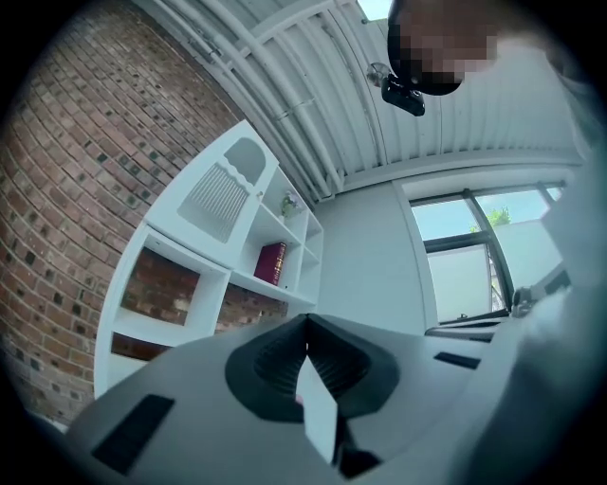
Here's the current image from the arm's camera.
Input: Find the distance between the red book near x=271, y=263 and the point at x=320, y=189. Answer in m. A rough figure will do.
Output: About 1.23 m.
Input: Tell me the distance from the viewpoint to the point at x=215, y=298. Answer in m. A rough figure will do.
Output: About 0.39 m.
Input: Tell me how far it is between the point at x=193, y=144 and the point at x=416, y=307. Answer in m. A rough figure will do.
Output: About 1.81 m.
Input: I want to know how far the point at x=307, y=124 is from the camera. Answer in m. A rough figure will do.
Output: About 1.01 m.
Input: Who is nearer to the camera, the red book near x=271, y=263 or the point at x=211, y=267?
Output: The point at x=211, y=267.
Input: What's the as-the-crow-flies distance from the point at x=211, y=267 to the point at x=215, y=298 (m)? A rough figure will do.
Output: About 0.10 m.
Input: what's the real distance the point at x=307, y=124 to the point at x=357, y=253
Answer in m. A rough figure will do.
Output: About 1.23 m.
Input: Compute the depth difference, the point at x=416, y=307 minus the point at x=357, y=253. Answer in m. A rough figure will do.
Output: About -0.46 m.
